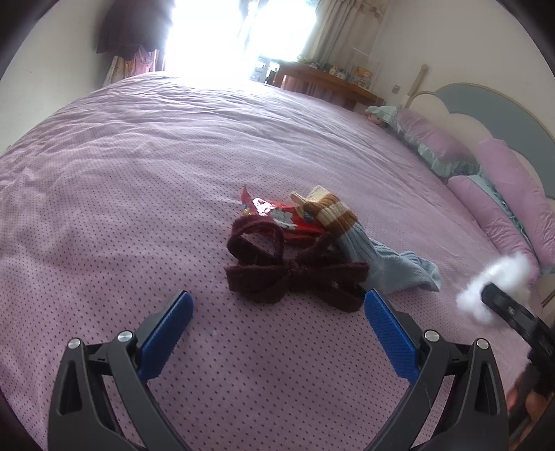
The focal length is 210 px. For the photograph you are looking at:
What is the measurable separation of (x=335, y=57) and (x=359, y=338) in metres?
2.472

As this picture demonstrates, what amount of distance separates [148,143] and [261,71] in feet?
5.993

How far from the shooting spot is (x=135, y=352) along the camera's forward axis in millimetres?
55

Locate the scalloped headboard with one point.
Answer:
(485, 104)

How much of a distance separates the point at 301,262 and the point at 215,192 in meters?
0.105

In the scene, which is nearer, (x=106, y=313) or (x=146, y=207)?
(x=106, y=313)

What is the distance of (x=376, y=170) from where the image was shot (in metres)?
0.434

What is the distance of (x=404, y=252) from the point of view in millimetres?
206

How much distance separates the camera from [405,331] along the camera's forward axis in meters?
0.069

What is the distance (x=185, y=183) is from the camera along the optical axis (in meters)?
0.187

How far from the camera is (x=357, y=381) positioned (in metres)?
0.107

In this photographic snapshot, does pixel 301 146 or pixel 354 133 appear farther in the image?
pixel 354 133

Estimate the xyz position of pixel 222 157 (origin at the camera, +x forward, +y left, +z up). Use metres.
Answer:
(0.241, 0.068, 0.090)

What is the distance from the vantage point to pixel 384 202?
0.312 meters

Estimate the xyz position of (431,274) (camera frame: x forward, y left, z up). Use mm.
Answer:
(181, -162, -45)

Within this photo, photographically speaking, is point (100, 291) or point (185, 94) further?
point (185, 94)

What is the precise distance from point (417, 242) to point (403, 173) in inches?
14.82

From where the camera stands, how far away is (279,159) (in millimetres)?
287
